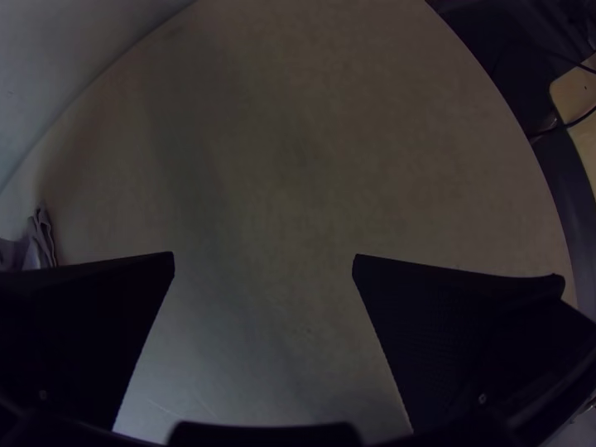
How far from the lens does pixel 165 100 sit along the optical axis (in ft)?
1.02

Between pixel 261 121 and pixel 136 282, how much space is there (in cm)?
24.2

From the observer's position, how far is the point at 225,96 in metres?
0.29

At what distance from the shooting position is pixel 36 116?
13.88 inches

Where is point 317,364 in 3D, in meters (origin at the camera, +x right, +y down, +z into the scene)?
(0.022, 0.141, 0.258)

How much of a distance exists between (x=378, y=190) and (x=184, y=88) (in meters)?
0.26

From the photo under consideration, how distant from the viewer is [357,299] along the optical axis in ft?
0.83

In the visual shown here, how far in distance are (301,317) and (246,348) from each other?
2.75 inches

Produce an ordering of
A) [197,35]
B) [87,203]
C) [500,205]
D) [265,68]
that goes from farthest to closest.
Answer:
[87,203]
[197,35]
[265,68]
[500,205]

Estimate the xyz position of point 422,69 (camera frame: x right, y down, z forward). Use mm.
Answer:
(136, -154, 245)

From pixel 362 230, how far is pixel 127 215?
0.28 m

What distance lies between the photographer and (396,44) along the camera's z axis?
251 mm

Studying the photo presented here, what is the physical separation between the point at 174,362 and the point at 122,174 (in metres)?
0.25

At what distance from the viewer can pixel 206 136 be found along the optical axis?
29.5cm

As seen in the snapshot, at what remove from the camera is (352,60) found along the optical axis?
0.862ft

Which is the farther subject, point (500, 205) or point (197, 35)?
point (197, 35)

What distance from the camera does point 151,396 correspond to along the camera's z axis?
0.981ft

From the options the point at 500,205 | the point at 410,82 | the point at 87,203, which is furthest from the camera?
the point at 87,203

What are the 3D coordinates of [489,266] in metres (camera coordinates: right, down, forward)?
(0.184, 0.046, 0.226)

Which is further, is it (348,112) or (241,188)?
(241,188)

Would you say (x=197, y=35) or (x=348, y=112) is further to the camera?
(x=197, y=35)

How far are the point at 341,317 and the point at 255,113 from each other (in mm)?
224

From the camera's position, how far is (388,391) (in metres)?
0.24
